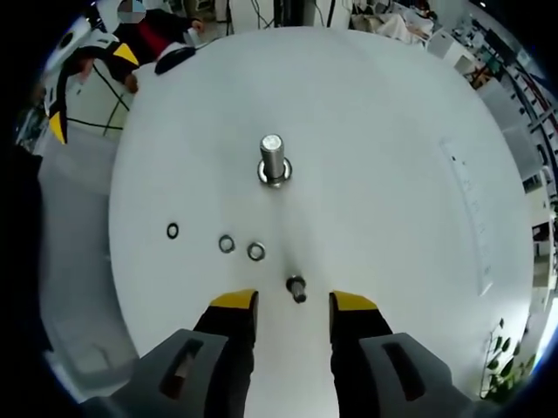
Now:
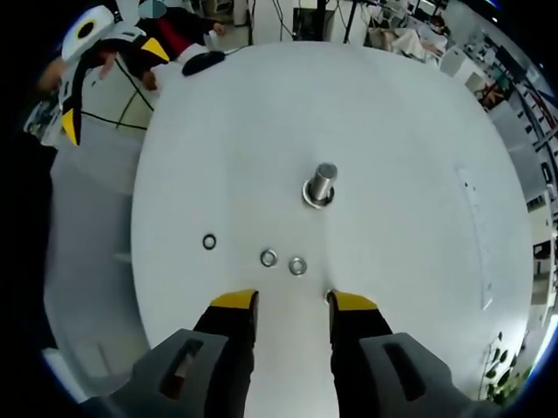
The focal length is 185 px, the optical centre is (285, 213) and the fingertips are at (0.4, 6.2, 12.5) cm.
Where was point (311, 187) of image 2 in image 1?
[266, 166]
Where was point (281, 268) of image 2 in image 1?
[239, 254]
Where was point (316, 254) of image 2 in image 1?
[276, 238]
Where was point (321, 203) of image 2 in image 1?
[278, 181]
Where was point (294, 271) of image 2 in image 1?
[253, 256]
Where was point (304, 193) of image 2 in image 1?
[261, 174]
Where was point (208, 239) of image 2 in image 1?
[172, 228]
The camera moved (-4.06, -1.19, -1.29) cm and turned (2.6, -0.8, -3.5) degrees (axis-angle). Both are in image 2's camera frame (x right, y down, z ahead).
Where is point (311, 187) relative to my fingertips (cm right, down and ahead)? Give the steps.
Match in image 1: (266, 166)
Lens distortion: small
Corrected for the turn = (266, 166) rotated by (-2.6, 0.8, 3.5) degrees = (271, 174)
Shift in x = 271 - 311 = -40 px
Pixels from centre = 271 - 285 = -14 px
Depth = (focal length * move right - pixels from centre * move ahead) / shift = (185 * (-4.06) - (-14) * (-1.29)) / (-40) = (-751.1 - 18.06) / (-40) = -769.16 / (-40) = 19.2 cm
Right of the camera = (x - centre x) * depth / focal length = (311 - 285) * 19.2 / 185 = 2.7 cm
Down from the camera = (y - centre y) * depth / focal length = (187 - 213) * 19.2 / 185 = -2.7 cm
From the fingertips = (right, down, depth) - fingertips = (2.7, -2.7, 19.2) - (0.4, 6.2, 12.5) = (2.3, -8.9, 6.7) cm
Between the fingers? no
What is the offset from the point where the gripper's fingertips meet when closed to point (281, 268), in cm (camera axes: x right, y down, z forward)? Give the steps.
Match in image 1: (239, 254)
Lens distortion: small
Corrected for the turn = (239, 254) rotated by (-2.6, 0.8, 3.5) degrees = (239, 260)
Shift in x = 239 - 281 = -42 px
Pixels from centre = 239 - 285 = -46 px
Depth = (focal length * move right - pixels from centre * move ahead) / shift = (185 * (-4.06) - (-46) * (-1.29)) / (-42) = (-751.1 - 59.34) / (-42) = -810.44 / (-42) = 19.3 cm
Right of the camera ≈ -0.4 cm
Down from the camera ≈ 6.0 cm
From the fingertips = (right, down, depth) - fingertips = (-0.4, 6.0, 19.3) - (0.4, 6.2, 12.5) = (-0.8, -0.2, 6.8) cm
Between the fingers? no
